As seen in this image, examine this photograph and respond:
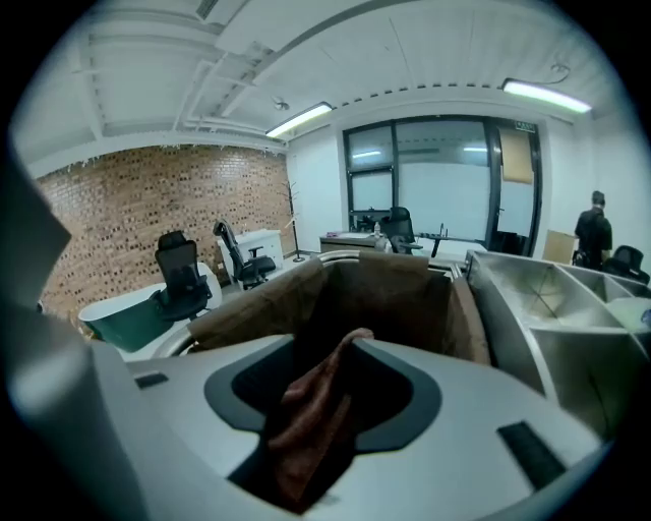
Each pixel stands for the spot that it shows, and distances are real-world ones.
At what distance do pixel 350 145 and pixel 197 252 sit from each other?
341.9 cm

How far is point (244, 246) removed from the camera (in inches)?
91.74

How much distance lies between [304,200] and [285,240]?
1039mm

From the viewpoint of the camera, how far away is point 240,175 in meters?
2.471

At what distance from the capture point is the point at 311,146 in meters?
2.744

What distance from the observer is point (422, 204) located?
7.619 ft

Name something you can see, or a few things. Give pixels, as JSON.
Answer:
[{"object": "reddish-brown cloth", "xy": [312, 419]}]

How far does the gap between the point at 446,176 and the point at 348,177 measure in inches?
69.79

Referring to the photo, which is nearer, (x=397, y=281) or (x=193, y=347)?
(x=193, y=347)

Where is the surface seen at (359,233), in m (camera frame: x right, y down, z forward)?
(0.480, -0.347, 2.057)

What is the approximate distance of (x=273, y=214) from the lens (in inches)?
127.76

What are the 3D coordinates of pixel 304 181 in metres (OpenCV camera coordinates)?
(-0.434, -1.687, 3.129)

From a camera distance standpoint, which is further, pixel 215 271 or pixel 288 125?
pixel 215 271

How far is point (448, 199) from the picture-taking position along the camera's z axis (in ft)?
6.780

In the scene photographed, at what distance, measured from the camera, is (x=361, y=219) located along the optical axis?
2.981 metres

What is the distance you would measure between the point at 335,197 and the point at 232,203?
194.6cm

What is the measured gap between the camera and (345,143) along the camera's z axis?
2.612 m

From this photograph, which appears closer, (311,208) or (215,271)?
(215,271)
